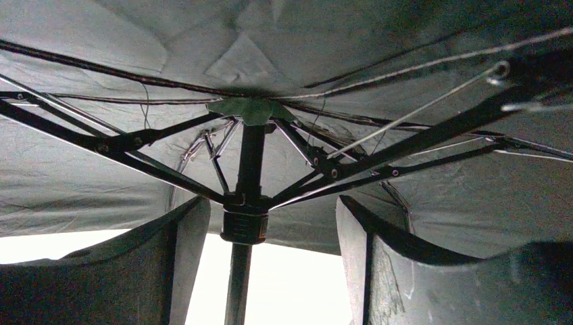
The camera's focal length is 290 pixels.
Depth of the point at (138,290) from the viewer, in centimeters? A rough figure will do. Approximately 8cm.
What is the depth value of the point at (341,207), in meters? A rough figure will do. Approximately 0.13m.
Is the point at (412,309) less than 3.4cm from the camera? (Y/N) N.
